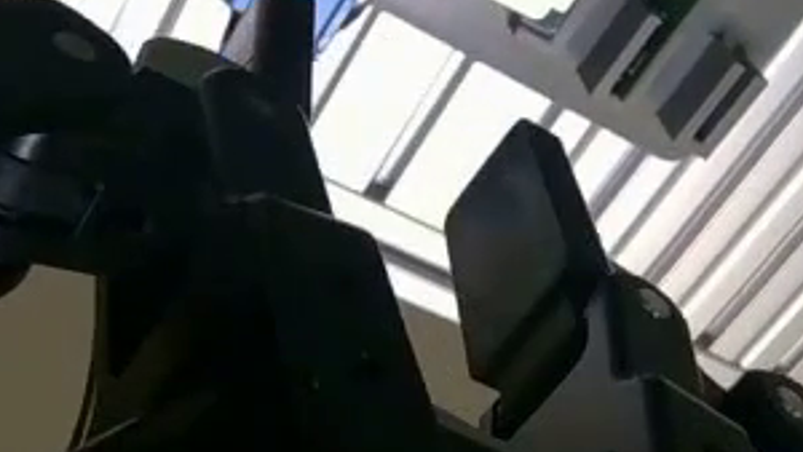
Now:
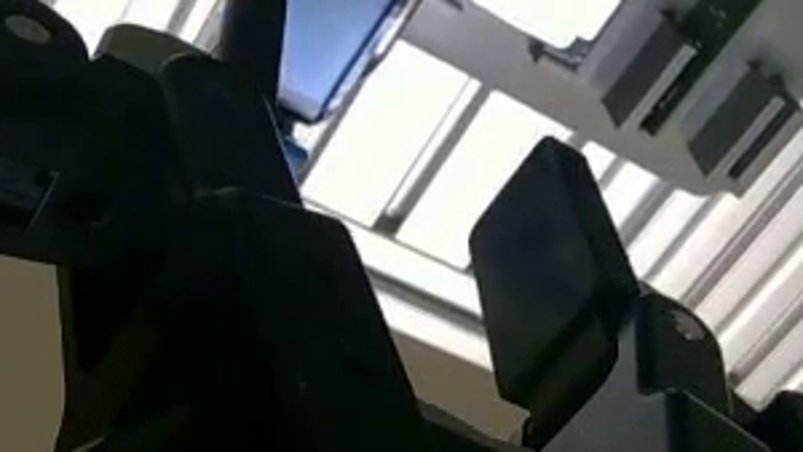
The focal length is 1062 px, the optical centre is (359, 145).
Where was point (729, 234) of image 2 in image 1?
[701, 195]
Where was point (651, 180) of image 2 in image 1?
[624, 146]
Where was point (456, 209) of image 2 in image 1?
[439, 177]
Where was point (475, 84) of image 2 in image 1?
[458, 56]
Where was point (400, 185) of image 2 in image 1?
[389, 154]
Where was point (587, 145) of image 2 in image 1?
[562, 116]
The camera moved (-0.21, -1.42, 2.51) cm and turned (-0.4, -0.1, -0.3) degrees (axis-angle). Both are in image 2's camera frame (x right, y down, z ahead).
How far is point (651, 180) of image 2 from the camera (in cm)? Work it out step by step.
In image 1: (624, 146)
Lens distortion: small
With the camera's turn undone = (624, 146) rotated by (0.4, 0.1, 0.3) degrees = (626, 140)
Shift in y = 140 - 180 = -40 px
Pixels from centre = 140 - 145 = -5 px
Depth = (focal length * move down - pixels from centre * move ahead) / shift = (1062 * (-1.42) - (-5) * 2.51) / (-40) = (-1508.04 - (-12.55)) / (-40) = -1495.49 / (-40) = 37.4 cm
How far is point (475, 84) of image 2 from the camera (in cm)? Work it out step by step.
In image 1: (458, 56)
Lens distortion: small
With the camera's turn undone = (458, 56) rotated by (0.4, 0.1, 0.3) degrees = (460, 49)
Shift in y = 49 - 84 = -35 px
Pixels from centre = 49 - 145 = -96 px
Depth = (focal length * move down - pixels from centre * move ahead) / shift = (1062 * (-1.42) - (-96) * 2.51) / (-35) = (-1508.04 - (-240.96)) / (-35) = -1267.08 / (-35) = 36.2 cm
